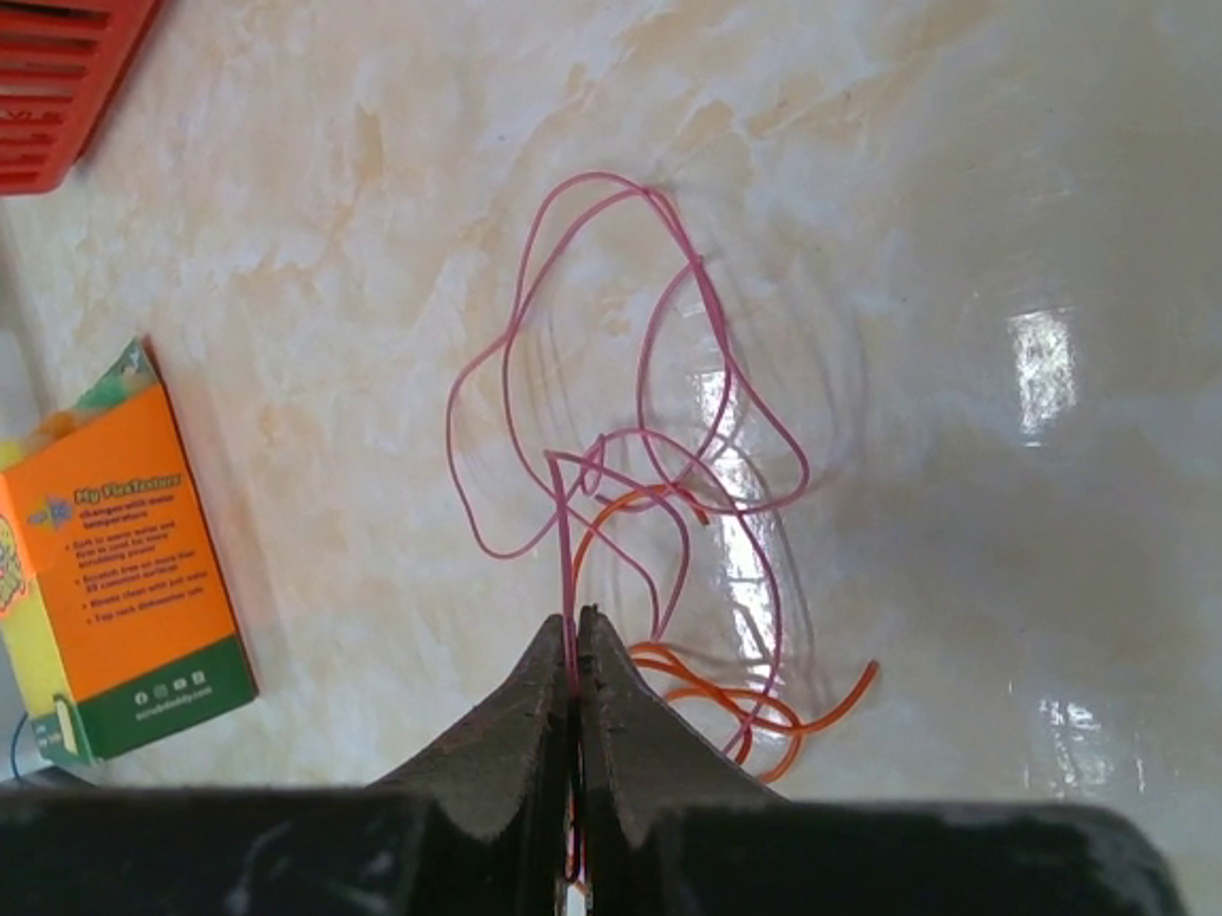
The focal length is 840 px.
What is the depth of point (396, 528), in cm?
26.2
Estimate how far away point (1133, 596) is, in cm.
13.3
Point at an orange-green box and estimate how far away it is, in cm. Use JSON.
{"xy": [111, 604], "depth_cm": 31.6}
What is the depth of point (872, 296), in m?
0.150
